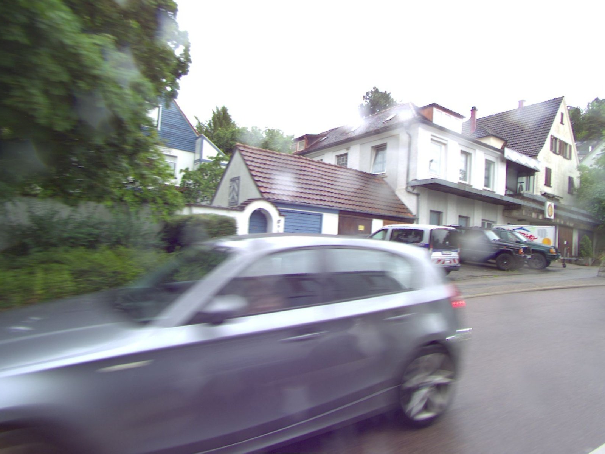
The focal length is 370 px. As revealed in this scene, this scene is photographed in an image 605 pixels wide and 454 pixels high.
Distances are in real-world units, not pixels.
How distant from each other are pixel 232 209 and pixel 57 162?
6508 millimetres

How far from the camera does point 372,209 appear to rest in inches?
679

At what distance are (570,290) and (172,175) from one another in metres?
19.6

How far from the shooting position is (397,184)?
749 inches

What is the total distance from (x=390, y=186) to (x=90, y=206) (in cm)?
1418

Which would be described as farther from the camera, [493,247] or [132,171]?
[493,247]

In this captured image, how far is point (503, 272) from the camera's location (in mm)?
14251

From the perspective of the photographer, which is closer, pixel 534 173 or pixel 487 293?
pixel 487 293

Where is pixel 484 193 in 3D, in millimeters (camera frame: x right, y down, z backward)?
(10273, -1787, -21232)

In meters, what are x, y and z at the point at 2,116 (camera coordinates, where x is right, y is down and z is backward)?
(-3.80, -1.34, -4.67)

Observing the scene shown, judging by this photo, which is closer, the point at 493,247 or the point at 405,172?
the point at 493,247

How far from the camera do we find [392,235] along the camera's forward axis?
12.3 m

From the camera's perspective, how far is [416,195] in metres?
19.4

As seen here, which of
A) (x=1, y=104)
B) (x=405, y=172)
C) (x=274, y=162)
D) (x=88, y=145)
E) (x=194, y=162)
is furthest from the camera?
(x=194, y=162)

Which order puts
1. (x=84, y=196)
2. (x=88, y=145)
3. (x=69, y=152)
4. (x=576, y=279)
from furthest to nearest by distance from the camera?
(x=576, y=279)
(x=84, y=196)
(x=69, y=152)
(x=88, y=145)

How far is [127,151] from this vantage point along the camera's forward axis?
385 inches

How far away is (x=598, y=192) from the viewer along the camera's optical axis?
28411 mm

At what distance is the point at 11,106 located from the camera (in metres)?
4.73

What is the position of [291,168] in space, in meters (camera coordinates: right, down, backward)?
(-0.48, -2.50, -16.69)

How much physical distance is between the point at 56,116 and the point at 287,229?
1019cm

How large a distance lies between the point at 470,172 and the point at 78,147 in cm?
2134

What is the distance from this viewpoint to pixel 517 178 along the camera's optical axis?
26.5m

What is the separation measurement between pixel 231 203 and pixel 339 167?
8772mm
